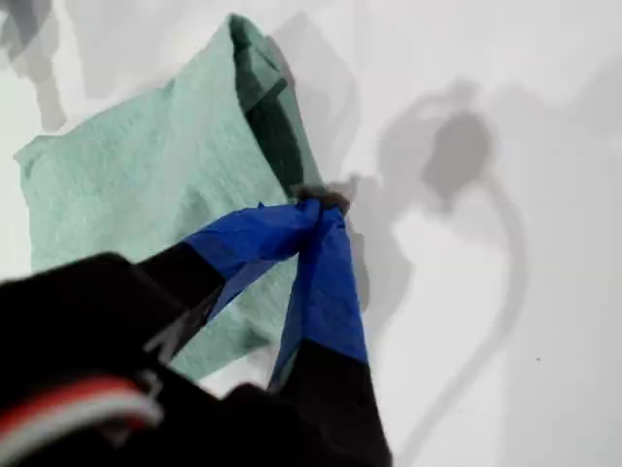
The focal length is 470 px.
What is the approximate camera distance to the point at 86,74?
12.49 inches

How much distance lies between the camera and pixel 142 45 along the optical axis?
0.307 metres

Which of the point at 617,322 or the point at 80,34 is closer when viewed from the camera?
the point at 617,322

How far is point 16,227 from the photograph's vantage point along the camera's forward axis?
1.065 ft

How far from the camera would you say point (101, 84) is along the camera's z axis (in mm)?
314

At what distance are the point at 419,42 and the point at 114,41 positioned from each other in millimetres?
198

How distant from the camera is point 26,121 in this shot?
1.071 ft

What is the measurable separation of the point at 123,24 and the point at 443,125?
21.6 cm

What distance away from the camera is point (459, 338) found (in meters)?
0.245

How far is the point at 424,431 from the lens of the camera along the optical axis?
25.0cm

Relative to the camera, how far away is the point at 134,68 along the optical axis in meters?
0.308

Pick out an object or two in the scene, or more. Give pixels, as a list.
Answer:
- tshirt [146,185]

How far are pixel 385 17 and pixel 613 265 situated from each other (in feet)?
0.535

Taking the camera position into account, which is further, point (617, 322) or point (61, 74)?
point (61, 74)

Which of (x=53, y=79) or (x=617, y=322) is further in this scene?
(x=53, y=79)

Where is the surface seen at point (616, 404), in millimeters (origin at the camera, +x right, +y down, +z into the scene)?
(146, 80, 227)

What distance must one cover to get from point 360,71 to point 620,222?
144 mm

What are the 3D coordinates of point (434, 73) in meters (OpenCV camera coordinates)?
(0.063, -0.080, 0.239)
